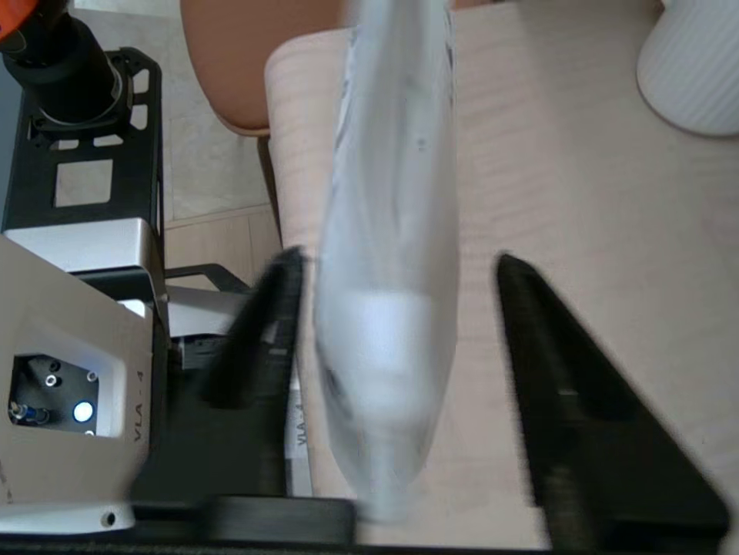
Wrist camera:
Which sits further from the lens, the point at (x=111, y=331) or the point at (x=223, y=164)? The point at (x=223, y=164).
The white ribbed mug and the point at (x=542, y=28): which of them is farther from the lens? The point at (x=542, y=28).
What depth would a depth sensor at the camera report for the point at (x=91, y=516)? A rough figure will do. ~0.36 meters.
